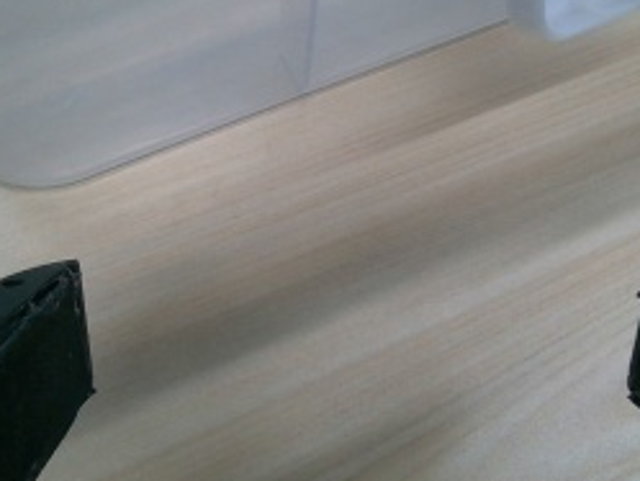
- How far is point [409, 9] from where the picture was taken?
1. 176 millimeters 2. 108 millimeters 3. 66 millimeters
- 1
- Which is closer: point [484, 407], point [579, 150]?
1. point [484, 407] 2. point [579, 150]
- 1
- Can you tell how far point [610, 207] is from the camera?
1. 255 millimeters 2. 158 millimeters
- 2
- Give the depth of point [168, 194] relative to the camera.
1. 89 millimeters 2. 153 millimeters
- 2
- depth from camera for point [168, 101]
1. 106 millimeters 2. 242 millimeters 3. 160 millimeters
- 3
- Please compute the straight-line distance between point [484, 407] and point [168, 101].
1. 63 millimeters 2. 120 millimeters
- 2
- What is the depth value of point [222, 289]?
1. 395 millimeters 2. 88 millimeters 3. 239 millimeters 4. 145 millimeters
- 4
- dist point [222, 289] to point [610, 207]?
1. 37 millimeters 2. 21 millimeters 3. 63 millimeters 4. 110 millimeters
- 4
